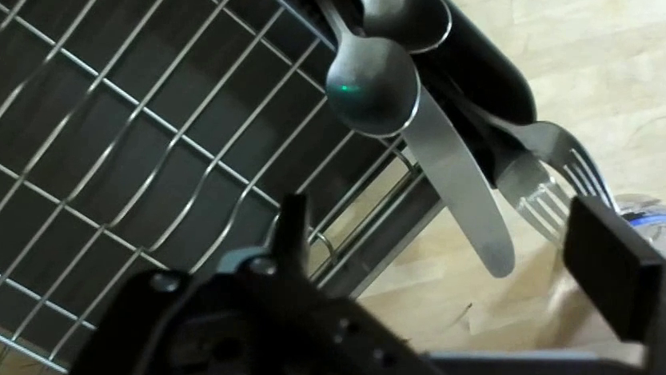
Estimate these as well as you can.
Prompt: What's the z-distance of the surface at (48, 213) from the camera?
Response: The depth is 0.403 m.

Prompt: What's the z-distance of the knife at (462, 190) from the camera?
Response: The depth is 0.256 m.

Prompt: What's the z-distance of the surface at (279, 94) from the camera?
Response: The depth is 0.395 m.

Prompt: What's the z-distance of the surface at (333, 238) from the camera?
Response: The depth is 0.445 m.

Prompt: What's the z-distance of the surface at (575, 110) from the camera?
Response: The depth is 0.484 m.

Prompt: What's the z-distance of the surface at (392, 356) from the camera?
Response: The depth is 0.088 m.

